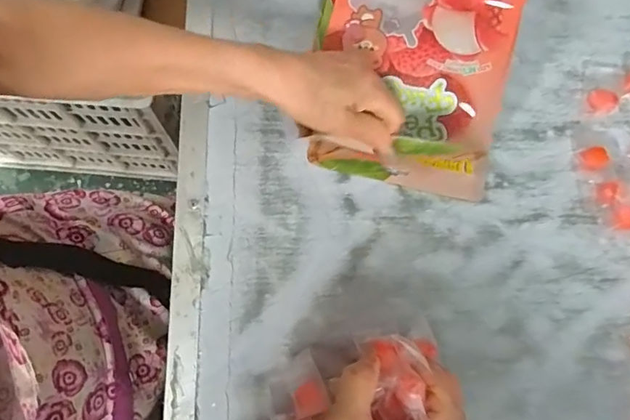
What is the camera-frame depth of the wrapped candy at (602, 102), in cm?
42.7
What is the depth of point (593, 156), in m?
0.409
